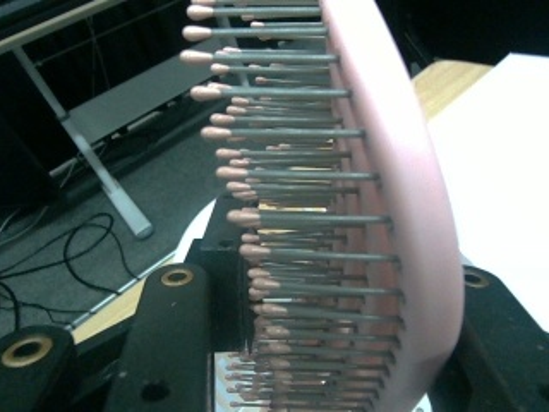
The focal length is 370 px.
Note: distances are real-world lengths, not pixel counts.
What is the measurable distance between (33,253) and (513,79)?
1653 mm

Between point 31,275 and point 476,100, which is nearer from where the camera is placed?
point 476,100

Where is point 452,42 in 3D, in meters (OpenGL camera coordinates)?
(0.598, 0.553, -1.259)

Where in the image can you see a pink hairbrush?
(385,213)

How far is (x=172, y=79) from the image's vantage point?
1.62 m

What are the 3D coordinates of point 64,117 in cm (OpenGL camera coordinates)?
(-77.5, 32.6, -135.1)

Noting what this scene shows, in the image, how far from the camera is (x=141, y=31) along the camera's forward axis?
5.126ft

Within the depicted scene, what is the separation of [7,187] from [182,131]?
821 mm

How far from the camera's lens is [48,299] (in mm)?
1269

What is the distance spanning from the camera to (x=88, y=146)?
145.2cm

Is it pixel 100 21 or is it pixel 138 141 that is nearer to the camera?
pixel 100 21

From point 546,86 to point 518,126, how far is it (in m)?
0.08

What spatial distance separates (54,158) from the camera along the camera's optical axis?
1.57m

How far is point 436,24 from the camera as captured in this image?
4.191ft

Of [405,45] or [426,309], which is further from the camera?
[405,45]

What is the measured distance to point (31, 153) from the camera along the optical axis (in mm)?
1335

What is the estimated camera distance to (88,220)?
1547 mm

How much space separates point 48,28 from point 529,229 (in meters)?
0.96
